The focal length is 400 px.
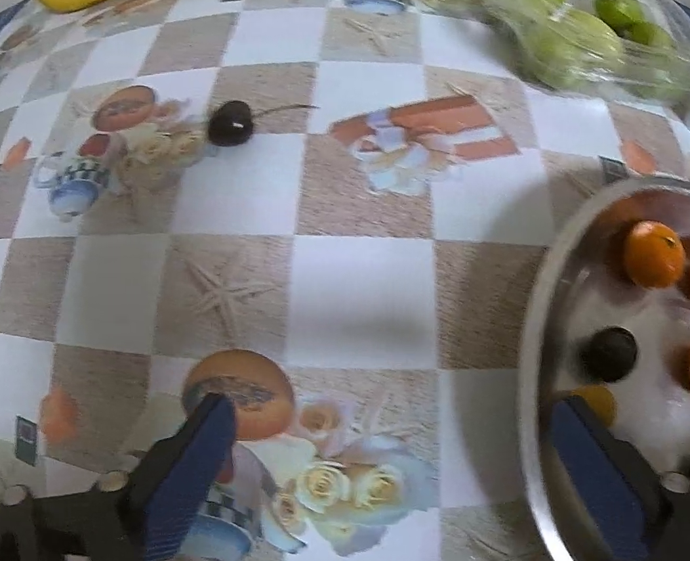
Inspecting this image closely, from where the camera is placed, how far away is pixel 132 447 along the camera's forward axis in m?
0.16

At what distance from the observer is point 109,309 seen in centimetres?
18.2

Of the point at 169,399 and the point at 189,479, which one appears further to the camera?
the point at 169,399

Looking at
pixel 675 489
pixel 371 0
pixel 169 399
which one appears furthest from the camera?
pixel 371 0

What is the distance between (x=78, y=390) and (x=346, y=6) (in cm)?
29.9

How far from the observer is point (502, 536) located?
0.14 m

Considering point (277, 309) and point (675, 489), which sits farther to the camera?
point (277, 309)

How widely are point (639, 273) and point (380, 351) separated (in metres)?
0.14

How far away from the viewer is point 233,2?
0.841ft

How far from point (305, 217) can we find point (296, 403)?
87 mm

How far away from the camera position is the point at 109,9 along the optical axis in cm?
27.3

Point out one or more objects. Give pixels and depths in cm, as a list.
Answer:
- dark cherry (228,121): 19.3 cm
- bowl (525,382): 13.4 cm

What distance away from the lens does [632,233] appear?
0.17m

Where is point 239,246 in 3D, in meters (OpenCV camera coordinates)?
(-0.051, -0.016, 0.190)

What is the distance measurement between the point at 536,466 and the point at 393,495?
0.201 ft

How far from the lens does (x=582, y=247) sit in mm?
161

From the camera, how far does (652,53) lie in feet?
0.59

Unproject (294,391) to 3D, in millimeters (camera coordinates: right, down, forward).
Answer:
(-22, 47, 168)
